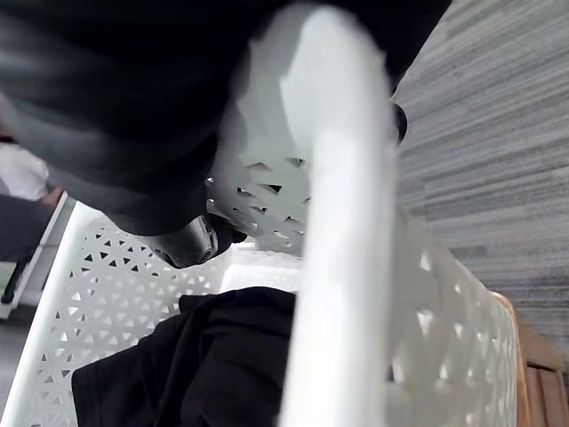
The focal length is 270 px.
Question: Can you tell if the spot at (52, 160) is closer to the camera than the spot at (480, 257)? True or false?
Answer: true

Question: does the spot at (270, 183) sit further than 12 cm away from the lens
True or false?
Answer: false

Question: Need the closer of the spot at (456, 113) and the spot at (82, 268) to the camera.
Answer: the spot at (82, 268)

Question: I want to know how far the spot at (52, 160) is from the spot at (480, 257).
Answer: around 64.0 cm

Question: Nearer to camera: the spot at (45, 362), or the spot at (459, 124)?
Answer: the spot at (45, 362)

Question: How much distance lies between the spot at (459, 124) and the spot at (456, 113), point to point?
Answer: around 3.6 cm

